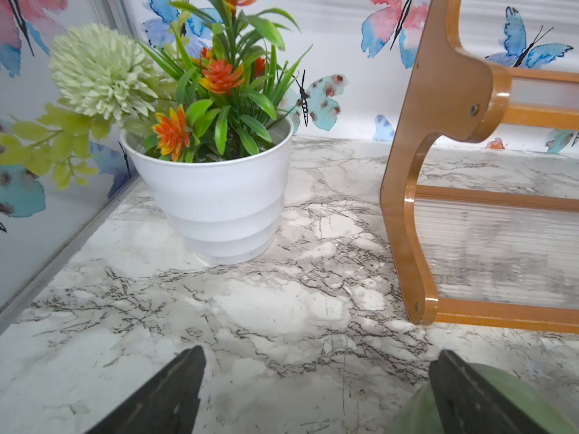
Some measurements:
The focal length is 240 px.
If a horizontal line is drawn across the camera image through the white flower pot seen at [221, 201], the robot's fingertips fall below it.
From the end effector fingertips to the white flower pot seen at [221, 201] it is 4.9 in.
